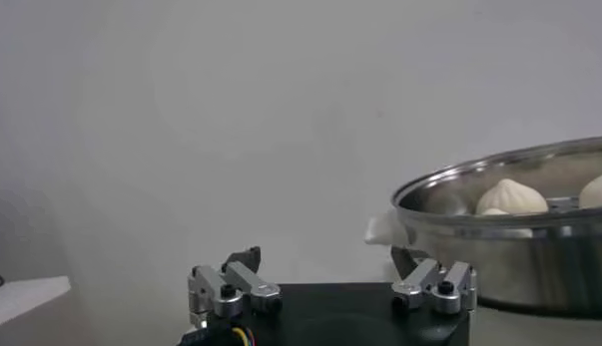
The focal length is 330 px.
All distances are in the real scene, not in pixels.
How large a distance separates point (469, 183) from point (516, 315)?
0.761 ft

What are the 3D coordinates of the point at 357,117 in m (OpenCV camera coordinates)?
(0.111, -0.108, 0.637)

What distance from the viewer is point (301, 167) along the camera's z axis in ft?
2.13

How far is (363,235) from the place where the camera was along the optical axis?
66.4 cm

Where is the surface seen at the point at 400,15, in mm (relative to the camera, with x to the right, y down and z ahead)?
(187, -295, 614)

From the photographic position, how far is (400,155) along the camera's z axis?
2.113 ft

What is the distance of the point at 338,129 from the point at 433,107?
0.19m

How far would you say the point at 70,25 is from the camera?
2.044 feet

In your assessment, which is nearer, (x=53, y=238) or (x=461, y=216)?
(x=461, y=216)

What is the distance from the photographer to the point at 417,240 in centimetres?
29.9

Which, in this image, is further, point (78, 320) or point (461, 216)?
point (78, 320)

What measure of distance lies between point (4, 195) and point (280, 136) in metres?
0.56

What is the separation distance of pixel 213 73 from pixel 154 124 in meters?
0.15

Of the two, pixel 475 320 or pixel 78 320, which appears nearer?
pixel 475 320

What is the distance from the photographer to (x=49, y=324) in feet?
2.24

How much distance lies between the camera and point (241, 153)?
2.122ft

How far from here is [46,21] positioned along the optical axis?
0.62 meters

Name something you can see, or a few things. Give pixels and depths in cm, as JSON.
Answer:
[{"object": "steamer", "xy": [526, 238], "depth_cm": 21.8}]
